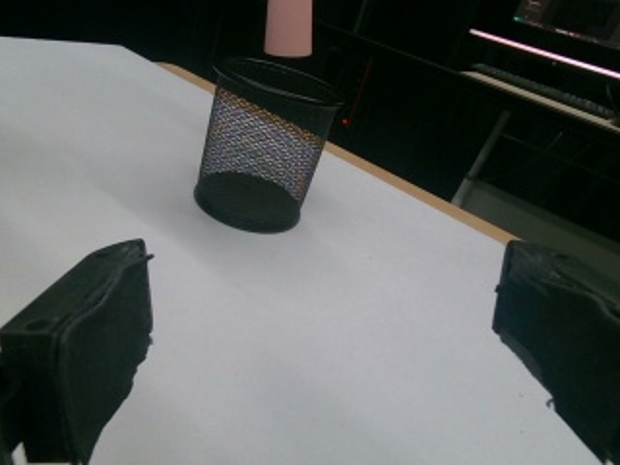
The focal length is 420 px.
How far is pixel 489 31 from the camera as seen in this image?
4.850 ft

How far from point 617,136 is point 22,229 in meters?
1.121

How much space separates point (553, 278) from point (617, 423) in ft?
0.080

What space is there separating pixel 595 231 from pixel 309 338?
1681 millimetres

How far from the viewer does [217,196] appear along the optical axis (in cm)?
28.7

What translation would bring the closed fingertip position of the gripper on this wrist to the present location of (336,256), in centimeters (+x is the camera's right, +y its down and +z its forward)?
(1.6, 1.1, 18.8)

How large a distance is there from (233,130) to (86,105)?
221 mm

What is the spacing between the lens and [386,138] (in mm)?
1845

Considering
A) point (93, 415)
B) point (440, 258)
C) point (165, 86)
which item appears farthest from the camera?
point (165, 86)

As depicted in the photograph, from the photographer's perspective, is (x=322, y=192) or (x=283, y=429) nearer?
(x=283, y=429)

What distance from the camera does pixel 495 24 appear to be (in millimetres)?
1463

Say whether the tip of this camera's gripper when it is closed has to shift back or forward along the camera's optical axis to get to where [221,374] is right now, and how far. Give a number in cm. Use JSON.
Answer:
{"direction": "forward", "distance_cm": 7.2}

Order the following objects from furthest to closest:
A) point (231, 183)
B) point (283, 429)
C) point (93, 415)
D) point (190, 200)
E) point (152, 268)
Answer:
point (190, 200)
point (231, 183)
point (152, 268)
point (283, 429)
point (93, 415)

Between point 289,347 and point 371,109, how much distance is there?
1779 mm

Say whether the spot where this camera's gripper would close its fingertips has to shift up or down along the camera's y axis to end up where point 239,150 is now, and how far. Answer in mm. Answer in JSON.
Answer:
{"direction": "up", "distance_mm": 59}

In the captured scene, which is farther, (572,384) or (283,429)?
(283,429)

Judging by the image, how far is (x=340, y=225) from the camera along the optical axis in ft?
1.130

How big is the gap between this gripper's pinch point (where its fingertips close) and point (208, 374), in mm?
101

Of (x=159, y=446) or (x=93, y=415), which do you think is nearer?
(x=93, y=415)

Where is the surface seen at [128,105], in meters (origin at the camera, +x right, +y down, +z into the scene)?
(-0.191, -0.133, 0.431)

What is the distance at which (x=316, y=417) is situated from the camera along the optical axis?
0.182 meters

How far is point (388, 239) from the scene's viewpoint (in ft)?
1.153

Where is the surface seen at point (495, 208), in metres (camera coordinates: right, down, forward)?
(0.708, -0.093, 1.658)

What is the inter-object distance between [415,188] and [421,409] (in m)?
0.372

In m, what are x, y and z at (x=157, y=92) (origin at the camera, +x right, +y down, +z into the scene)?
(-0.184, -0.170, 0.499)

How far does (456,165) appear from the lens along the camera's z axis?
1.698 metres

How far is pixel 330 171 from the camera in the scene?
0.447m
